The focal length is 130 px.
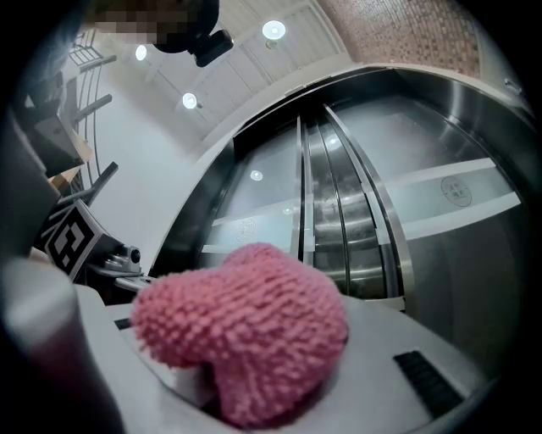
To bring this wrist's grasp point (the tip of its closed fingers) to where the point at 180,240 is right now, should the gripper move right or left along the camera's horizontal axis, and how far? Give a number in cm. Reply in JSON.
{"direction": "left", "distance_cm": 59.1}

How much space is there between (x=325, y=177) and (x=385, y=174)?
240mm

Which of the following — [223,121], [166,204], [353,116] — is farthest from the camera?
[223,121]

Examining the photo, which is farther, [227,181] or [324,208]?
[227,181]

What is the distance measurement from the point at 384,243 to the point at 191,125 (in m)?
6.089

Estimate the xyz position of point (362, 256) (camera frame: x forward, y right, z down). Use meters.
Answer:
(0.286, 0.245, 0.105)

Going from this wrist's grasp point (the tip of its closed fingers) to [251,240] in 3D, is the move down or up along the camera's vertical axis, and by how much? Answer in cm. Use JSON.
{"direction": "down", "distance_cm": 5.6}

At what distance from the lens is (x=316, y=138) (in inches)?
28.05

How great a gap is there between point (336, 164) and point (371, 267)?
17.21 inches

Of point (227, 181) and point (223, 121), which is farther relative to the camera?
point (223, 121)

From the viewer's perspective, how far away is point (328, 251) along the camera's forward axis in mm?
349

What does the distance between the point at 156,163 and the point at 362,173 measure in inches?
181.60

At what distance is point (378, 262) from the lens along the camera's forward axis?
25.5 centimetres

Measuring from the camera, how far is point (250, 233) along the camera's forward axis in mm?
602

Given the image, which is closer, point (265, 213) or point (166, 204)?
point (265, 213)

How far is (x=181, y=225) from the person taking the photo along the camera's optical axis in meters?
0.772

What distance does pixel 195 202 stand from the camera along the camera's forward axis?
88.2 centimetres

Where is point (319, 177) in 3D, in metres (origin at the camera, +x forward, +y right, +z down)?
(0.524, 0.217, -0.170)

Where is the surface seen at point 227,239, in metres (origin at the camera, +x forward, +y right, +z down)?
(0.682, -0.236, 0.127)

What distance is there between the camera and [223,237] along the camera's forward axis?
713mm

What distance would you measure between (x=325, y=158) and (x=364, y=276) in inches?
20.96

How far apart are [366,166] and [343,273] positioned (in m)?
0.329

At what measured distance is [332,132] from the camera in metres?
0.661

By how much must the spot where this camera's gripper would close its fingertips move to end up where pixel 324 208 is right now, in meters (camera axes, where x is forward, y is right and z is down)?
(0.324, 0.201, -0.080)

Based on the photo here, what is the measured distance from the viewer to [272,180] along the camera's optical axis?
0.738m

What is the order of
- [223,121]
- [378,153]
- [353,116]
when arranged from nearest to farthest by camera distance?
[378,153] < [353,116] < [223,121]

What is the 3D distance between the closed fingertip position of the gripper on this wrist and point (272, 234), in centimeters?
41.7
